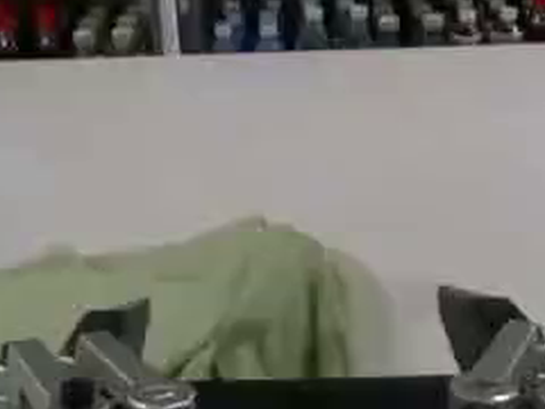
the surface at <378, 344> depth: 33 cm
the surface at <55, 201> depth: 44 cm
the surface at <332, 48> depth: 139 cm
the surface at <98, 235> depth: 41 cm
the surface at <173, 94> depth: 57 cm
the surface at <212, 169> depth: 47 cm
